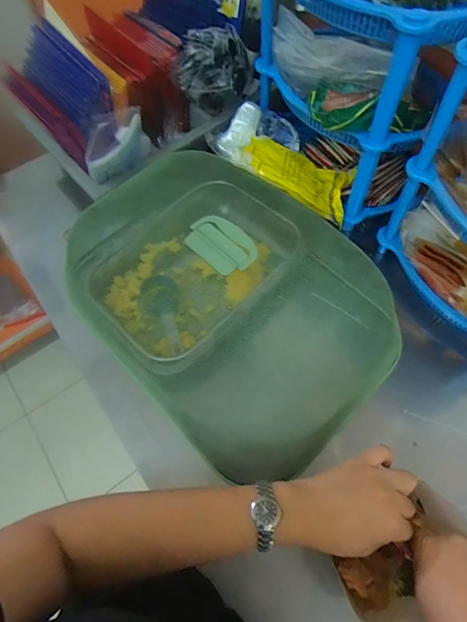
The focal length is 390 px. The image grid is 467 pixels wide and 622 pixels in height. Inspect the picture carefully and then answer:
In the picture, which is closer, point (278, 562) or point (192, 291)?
point (278, 562)

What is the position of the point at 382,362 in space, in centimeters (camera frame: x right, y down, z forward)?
(19.9, 6.8, 52.1)

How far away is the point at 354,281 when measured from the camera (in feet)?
1.770

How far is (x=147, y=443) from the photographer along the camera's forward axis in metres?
0.502

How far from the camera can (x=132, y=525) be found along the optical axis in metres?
0.310

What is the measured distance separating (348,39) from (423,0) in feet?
0.303

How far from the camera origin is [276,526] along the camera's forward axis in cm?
33.0

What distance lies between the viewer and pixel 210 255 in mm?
449

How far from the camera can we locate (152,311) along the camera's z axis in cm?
57.3

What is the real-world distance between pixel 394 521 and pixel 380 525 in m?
0.013

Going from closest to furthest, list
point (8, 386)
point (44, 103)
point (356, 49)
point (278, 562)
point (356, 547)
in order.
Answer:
point (356, 547) < point (278, 562) < point (356, 49) < point (44, 103) < point (8, 386)

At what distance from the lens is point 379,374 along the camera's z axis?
522 mm

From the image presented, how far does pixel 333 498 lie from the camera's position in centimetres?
33.8

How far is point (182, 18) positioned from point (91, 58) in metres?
0.317

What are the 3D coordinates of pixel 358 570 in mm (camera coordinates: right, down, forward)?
(121, 250, 377)

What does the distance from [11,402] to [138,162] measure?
113.5 centimetres

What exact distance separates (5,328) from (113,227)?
2.966 feet

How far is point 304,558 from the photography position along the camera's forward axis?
43.1 cm

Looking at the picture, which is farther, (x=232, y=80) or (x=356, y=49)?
(x=232, y=80)

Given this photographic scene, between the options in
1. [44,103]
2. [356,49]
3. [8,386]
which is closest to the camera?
[356,49]

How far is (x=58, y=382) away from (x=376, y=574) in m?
1.310

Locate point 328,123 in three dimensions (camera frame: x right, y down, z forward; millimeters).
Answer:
(121, -239, 493)
